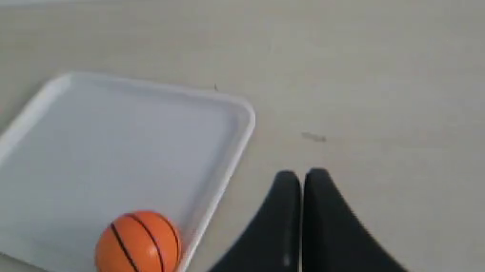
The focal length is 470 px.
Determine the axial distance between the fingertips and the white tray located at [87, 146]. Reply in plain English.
The approach depth from the fingertips to the white tray located at [87, 146] is about 31.8cm.
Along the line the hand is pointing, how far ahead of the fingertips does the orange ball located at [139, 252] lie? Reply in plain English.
Measured along the approach axis, the fingertips are short of the orange ball located at [139, 252] by 16.0cm.
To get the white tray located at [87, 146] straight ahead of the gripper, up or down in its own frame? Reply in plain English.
In the end effector's frame, pointing straight at the white tray located at [87, 146] requires the gripper to move down.
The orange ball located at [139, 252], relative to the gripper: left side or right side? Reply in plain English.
To line up with the orange ball located at [139, 252], the gripper must shift left.
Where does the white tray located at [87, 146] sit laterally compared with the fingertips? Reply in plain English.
The left/right displacement of the white tray located at [87, 146] relative to the tool tip is 21.1cm to the left.
